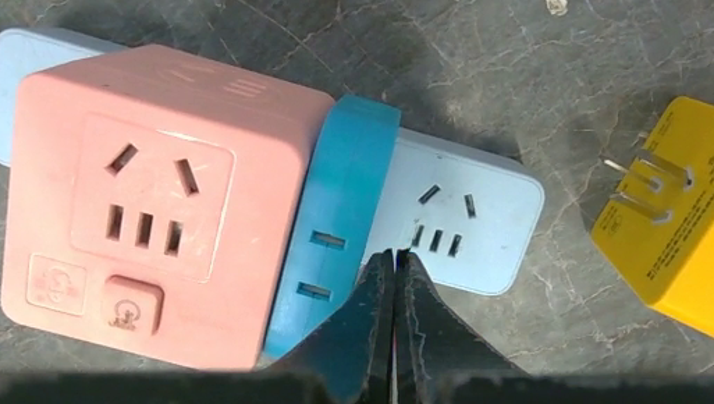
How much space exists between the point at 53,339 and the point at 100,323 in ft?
0.415

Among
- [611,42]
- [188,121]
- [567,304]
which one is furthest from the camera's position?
[567,304]

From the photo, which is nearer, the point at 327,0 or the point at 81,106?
the point at 81,106

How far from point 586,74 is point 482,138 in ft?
0.137

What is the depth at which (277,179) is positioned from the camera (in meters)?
0.124

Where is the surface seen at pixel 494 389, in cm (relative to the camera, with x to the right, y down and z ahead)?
(0.8, 1.1, 3.4)

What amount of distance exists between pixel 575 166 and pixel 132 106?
0.153m

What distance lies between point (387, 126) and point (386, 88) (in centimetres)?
7.6

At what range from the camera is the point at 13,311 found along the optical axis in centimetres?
14.1

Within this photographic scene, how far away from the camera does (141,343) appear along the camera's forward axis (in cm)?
14.0

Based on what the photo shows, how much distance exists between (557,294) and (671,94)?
0.278ft

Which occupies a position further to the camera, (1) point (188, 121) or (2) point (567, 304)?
(2) point (567, 304)

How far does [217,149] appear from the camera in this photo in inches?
4.83

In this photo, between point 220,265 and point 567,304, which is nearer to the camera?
point 220,265

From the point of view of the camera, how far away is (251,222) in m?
0.127

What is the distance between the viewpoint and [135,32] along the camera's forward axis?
0.206m

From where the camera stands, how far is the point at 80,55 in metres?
0.181

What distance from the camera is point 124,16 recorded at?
8.05 inches

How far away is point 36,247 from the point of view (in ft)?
0.442

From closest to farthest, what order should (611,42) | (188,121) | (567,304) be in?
(188,121) → (611,42) → (567,304)

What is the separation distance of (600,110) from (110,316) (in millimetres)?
166

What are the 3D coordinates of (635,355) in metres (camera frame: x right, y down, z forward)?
(0.113, 0.062, 0.235)

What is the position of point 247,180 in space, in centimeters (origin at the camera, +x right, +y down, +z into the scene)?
(-2.2, -0.4, 12.5)
